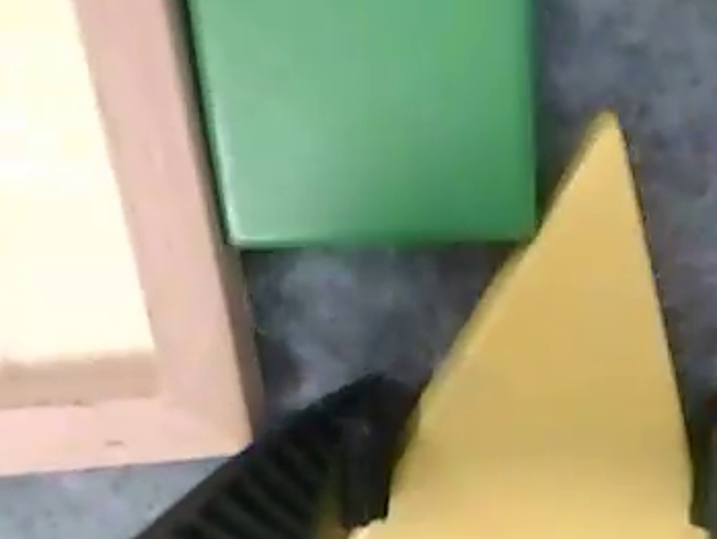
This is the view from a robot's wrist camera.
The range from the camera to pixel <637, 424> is 0.11 meters.
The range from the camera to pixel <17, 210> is 0.11 meters.
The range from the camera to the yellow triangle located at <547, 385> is 0.11 meters.
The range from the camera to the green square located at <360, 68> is 0.10 meters.
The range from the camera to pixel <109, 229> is 0.11 meters.
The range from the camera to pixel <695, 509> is 0.11 meters.
